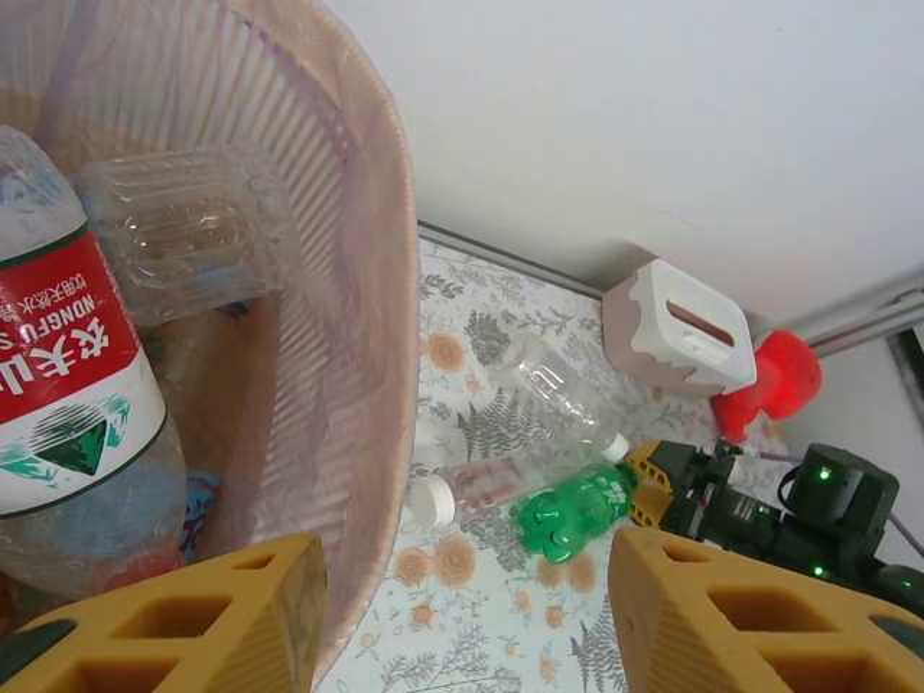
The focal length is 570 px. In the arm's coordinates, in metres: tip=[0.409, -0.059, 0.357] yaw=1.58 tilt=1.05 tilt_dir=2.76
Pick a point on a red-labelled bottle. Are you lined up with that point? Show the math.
Red-labelled bottle: at (72, 376)
Spot straight below the gripper: (349, 584)
Offset right in the image ≈ -0.069 m
Offset up in the image ≈ 0.050 m
Image right, in the arm's axes = (cos(yaw), sin(yaw)) = (cos(1.58), sin(1.58)) = (-0.009, 1.000)
Image up, in the arm's axes = (-sin(yaw), cos(yaw)) = (-1.000, -0.009)
Move = offset right × image right + offset up × image up = -0.069 × (-0.009, 1.000) + 0.050 × (-1.000, -0.009) = (-0.049, -0.069) m
Target = tip + move = (0.409, -0.059) + (-0.049, -0.069) = (0.360, -0.128) m
Distance to move = √((-0.049)² + (-0.069)²) = 0.085 m
Lined up (within 0.02 m)? 0.085 ≥ 0.02, so no
